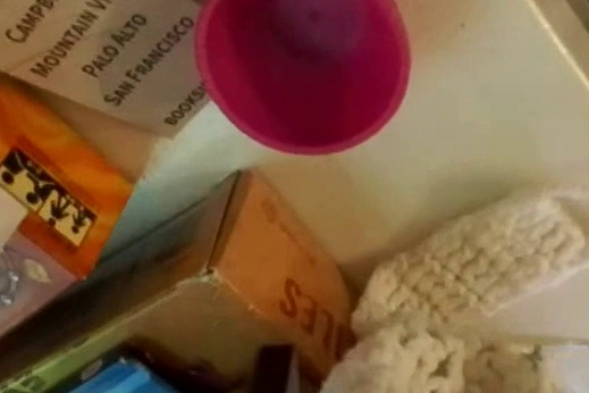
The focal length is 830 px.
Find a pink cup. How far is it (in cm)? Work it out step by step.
Pixel: (300, 25)
Edge pixels: (211, 97), (396, 5)
Size in the image = √((396 − 211)² + (97 − 5)²) = 207 px
Physical size ≈ 5.9 cm
Depth = focal length × physical size / size in the image = 830 × 5.9 / 207 = 23.7 cm
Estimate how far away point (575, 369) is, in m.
0.344
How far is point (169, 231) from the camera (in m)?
0.297
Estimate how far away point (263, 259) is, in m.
0.276
